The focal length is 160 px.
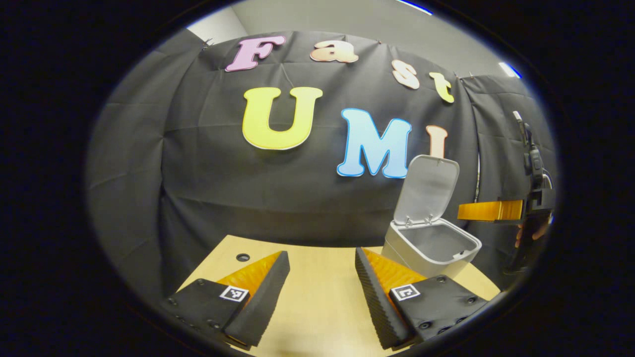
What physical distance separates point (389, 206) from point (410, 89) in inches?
30.45

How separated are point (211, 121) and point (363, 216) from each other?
2.989ft

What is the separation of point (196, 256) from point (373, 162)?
1.231m

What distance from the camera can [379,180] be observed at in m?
0.711

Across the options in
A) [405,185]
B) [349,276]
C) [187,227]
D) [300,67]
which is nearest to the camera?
[405,185]

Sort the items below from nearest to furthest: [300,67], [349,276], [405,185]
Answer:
[405,185], [349,276], [300,67]

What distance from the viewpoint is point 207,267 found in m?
0.395

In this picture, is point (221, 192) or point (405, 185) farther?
point (221, 192)

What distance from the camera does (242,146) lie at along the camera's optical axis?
24.21 inches

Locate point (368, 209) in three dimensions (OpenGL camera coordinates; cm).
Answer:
(24.5, -14.6, -73.3)

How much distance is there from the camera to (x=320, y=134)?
0.644m

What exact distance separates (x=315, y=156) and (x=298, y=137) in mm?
117

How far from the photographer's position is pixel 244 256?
1.707ft

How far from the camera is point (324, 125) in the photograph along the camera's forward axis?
0.638 metres

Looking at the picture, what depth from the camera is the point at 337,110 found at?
2.069ft

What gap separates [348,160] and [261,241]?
22.48 inches

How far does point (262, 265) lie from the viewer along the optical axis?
4.29 inches

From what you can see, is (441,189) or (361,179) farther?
(361,179)

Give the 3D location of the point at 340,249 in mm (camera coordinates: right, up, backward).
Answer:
(98, -338, -658)

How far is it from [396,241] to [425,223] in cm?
14.6

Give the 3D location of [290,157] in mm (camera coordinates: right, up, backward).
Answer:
(-118, 123, -649)

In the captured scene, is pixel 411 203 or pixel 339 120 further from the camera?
pixel 339 120

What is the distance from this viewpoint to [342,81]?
60.2 centimetres
